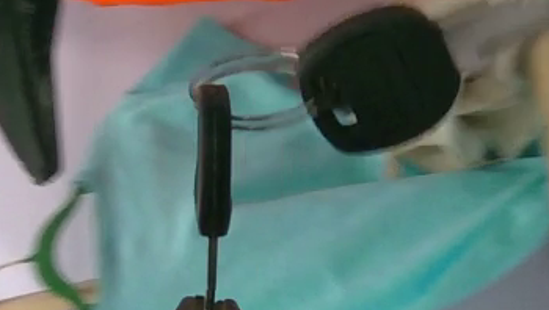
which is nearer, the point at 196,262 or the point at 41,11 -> The point at 41,11
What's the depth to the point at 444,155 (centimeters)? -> About 66.6 centimeters
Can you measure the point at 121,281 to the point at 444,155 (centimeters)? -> About 32.8 centimeters
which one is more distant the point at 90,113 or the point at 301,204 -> The point at 90,113
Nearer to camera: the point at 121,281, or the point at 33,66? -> The point at 33,66
